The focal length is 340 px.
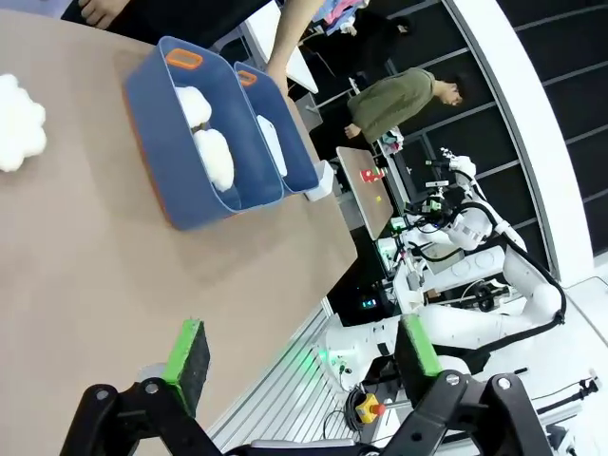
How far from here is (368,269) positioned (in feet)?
6.84

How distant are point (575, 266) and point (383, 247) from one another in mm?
3480

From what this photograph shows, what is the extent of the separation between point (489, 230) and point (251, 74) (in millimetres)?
876

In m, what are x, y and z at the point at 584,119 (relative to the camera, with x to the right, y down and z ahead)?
(3.584, -1.454, 3.148)

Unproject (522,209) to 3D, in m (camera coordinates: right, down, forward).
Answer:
(2.895, -0.317, 3.919)

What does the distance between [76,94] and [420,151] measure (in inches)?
175.75

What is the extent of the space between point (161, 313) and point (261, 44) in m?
1.06

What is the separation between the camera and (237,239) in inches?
22.76

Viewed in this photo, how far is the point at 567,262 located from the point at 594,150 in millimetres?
1527

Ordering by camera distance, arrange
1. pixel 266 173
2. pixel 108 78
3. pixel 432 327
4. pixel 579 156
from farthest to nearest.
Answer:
pixel 579 156 → pixel 432 327 → pixel 266 173 → pixel 108 78

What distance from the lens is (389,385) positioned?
2674 mm

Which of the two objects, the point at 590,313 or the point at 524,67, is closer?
the point at 590,313

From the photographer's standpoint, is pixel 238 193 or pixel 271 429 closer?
pixel 238 193

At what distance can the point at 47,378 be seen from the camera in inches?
9.06

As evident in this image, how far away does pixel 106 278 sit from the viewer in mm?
331

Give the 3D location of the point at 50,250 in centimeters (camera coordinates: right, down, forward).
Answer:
(-25.0, 1.7, 27.7)

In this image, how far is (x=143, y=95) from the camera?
410mm

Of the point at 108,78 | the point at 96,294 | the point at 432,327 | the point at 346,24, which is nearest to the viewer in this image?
the point at 96,294

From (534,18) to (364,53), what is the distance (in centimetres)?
266.2

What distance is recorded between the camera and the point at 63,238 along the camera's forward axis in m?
0.29

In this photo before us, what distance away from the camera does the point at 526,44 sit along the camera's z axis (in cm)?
323.8

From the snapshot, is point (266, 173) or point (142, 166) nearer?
point (142, 166)

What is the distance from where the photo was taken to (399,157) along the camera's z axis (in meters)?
4.44
